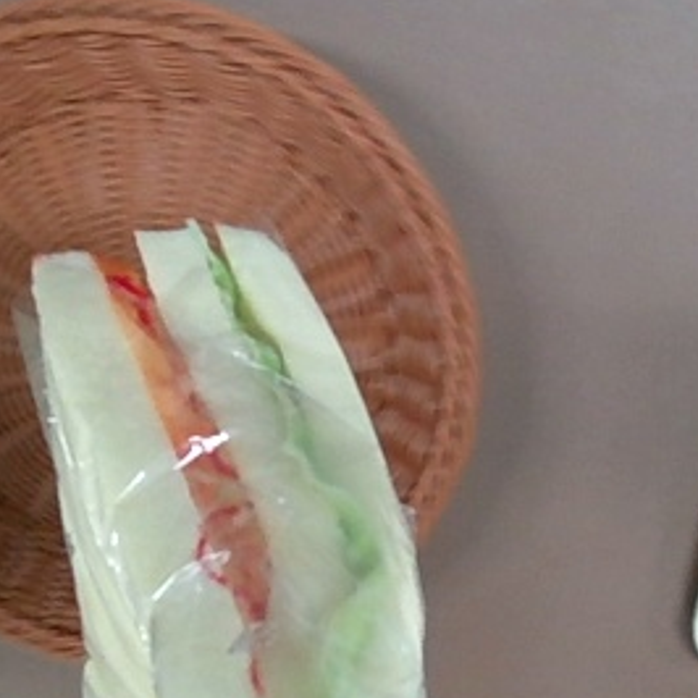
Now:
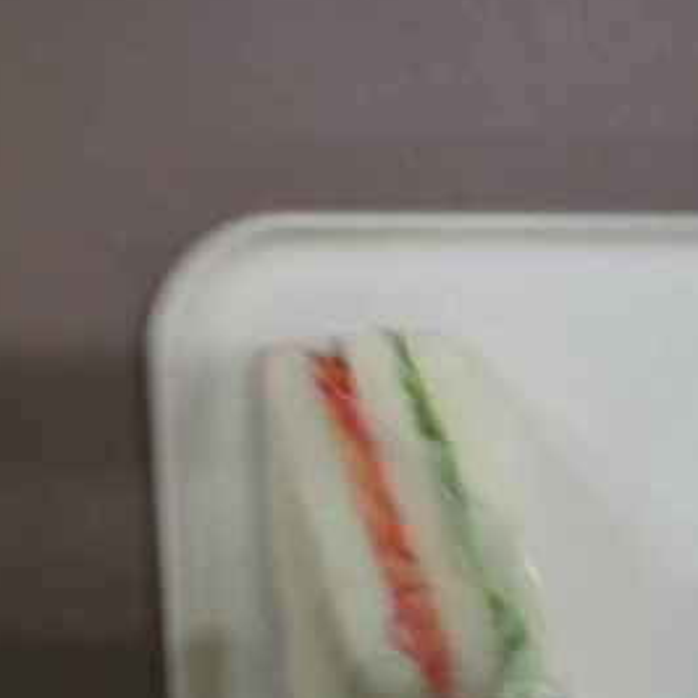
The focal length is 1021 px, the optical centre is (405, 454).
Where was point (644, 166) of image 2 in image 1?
out of view
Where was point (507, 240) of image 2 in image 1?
out of view
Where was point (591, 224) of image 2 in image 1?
out of view
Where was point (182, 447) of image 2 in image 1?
out of view
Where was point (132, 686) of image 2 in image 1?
out of view
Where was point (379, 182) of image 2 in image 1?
out of view
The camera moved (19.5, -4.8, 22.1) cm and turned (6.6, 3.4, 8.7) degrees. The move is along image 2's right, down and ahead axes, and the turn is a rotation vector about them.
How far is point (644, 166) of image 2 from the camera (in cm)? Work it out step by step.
In image 1: out of view, so can't triangulate
Estimated depth ≈ 26.4 cm
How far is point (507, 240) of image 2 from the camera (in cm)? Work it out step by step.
In image 1: out of view, so can't triangulate
Estimated depth ≈ 26.2 cm
